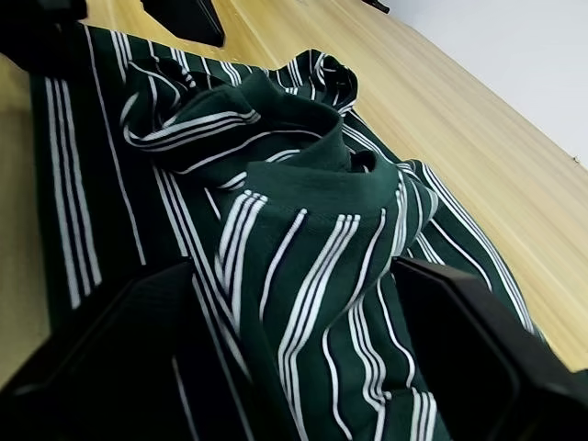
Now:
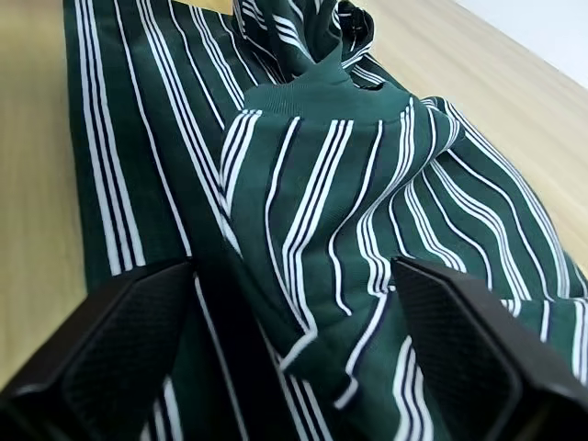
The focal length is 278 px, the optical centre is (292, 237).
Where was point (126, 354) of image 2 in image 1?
on the gripper
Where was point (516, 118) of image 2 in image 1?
[488, 175]
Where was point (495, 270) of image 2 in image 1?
hidden
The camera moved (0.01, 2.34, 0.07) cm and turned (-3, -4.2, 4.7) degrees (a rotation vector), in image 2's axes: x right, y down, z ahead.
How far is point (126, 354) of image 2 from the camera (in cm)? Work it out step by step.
Match in image 1: it moves with the camera, so can't triangulate
Depth ≈ 6.4 cm
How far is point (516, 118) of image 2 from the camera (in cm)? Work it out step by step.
Match in image 1: (488, 175)
Lens distortion: small
With the camera's turn undone = (488, 175) rotated by (3, 4.2, -4.7) degrees = (517, 138)
Disparity in y = 138 - 118 = 20 px
Pixels from centre = 138 - 237 = -99 px
Depth = (focal length · move down - pixels from centre · move ahead) / disparity = (278 · 2.34 - (-99) · 0.07) / 20 = (650.52 - (-6.93)) / 20 = 657.45 / 20 = 32.9 cm
